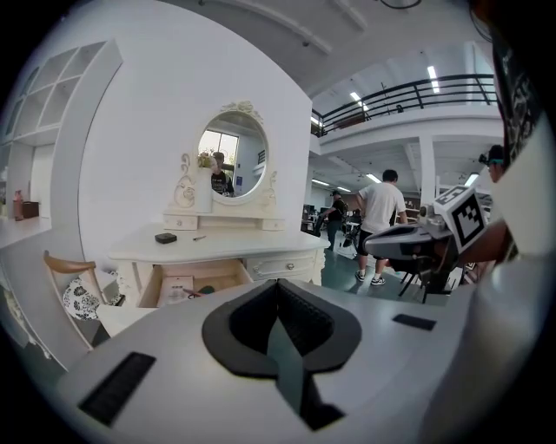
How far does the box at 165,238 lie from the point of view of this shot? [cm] 38.6
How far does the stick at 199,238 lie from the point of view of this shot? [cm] 51.3
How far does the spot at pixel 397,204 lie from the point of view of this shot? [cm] 125.8
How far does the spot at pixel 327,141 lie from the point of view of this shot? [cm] 311.4
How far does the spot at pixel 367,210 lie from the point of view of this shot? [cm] 157.2
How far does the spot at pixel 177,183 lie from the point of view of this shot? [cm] 62.2
